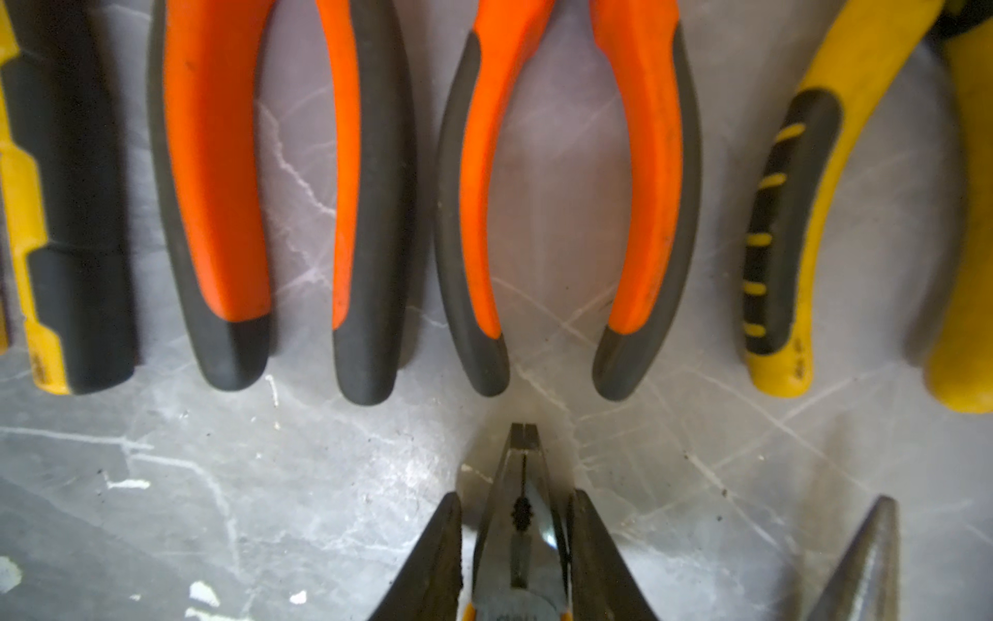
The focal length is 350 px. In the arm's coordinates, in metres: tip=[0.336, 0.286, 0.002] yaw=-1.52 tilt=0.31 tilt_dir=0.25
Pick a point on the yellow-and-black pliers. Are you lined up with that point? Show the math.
Yellow-and-black pliers: at (519, 537)
Where the gripper would land: (509, 511)
Offset right in the picture ≈ 0.003 m
Offset up in the picture ≈ 0.006 m, after correcting for the viewing angle (in raw pixels, the point is below the landing spot)
Picture right, in the arm's axes = (cos(yaw), sin(yaw)) = (cos(-1.52), sin(-1.52)) = (0.051, -0.999)
Picture up, in the arm's axes = (-sin(yaw), cos(yaw)) = (0.999, 0.051)
Move = offset right · picture right + offset up · picture up = 0.003 · (0.051, -0.999) + 0.006 · (0.999, 0.051) = (0.006, -0.003) m
New position = tip + move = (0.336, 0.286) + (0.006, -0.003) = (0.342, 0.283) m
Length of the move = √(0.006² + (-0.003)²) = 0.007 m
Lined up (within 0.02 m)? 0.007 < 0.02, so yes
